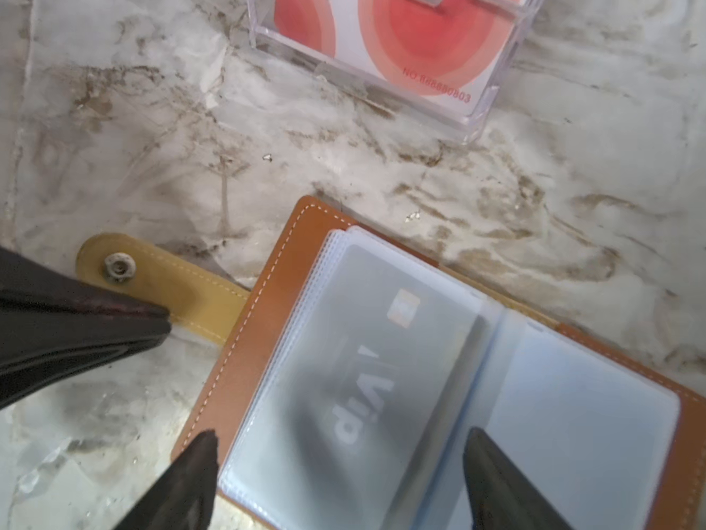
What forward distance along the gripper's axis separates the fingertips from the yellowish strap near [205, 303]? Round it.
about 5cm

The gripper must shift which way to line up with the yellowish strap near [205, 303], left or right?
left

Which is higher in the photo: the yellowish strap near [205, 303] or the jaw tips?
the yellowish strap near [205, 303]

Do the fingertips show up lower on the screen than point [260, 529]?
no

